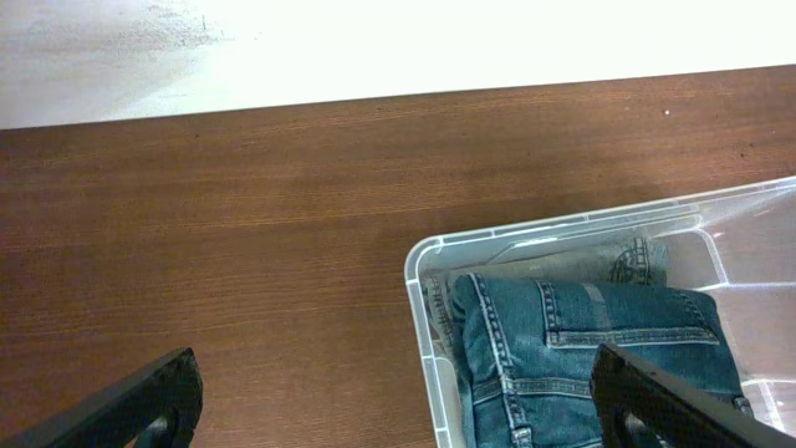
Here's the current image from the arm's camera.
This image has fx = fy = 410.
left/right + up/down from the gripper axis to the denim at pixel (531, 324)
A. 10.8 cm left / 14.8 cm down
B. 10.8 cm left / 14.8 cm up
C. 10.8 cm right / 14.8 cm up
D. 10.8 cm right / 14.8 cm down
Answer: D.
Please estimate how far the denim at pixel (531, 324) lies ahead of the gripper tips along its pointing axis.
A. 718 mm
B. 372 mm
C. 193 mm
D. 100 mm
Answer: C.
